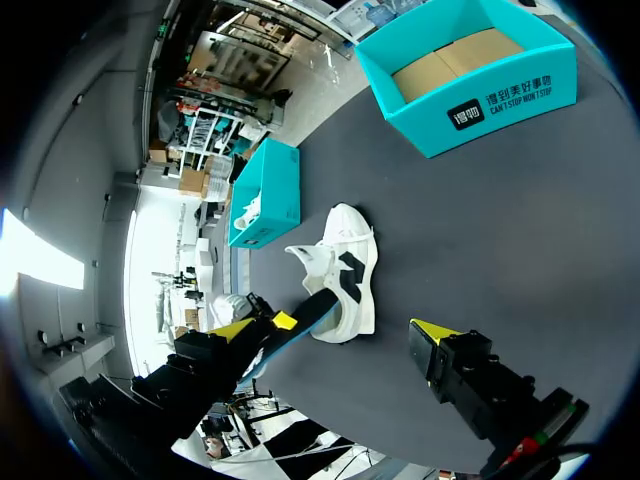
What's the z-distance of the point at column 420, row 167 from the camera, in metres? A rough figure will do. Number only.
0.36
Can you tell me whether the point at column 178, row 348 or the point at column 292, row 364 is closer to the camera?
point at column 178, row 348
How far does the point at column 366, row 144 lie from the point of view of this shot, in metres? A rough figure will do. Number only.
0.47
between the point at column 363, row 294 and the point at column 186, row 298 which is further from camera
point at column 186, row 298
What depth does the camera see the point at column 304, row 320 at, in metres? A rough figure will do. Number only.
0.34
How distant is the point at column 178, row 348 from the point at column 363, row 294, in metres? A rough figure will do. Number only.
0.37
